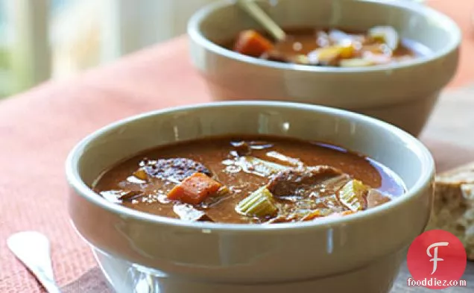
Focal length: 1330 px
> How long is the tan ceramic bowl rim seen at 244,227 please? I need it in m.
Somewhere around 0.155 metres.
> How long do you think the celery piece seen at 258,166 is? I need it in m.
0.023 metres, roughly.
> I'm trying to tell which is farther from the camera, the celery piece seen at 258,166 or the tan ceramic bowl rim seen at 244,227.
The celery piece is more distant.
> Report the depth value at the chunk of meat seen at 301,180. I need it in m.
It's roughly 0.592 metres from the lens.
> How much distance lies between the tan ceramic bowl rim seen at 244,227 and the carrot chunk seen at 194,188, point to point? I need it in m.
Looks like 0.062 metres.
